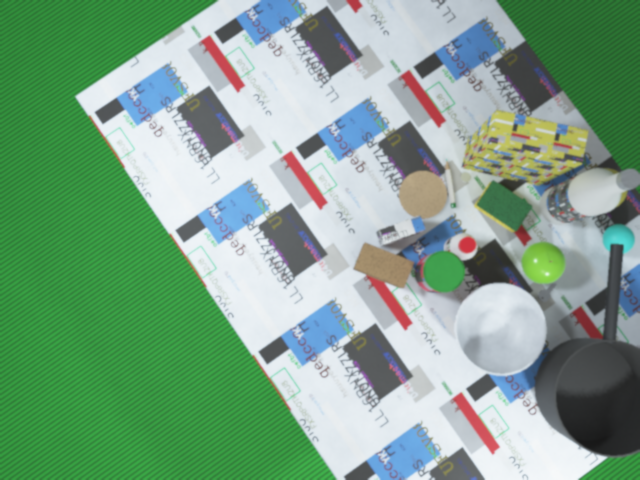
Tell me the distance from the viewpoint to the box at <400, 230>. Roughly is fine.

4 feet

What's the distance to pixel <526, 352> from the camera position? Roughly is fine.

4 feet

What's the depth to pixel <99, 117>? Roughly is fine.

4 feet

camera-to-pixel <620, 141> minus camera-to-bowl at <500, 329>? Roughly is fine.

2 feet

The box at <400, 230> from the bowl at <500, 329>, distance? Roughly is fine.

1 foot

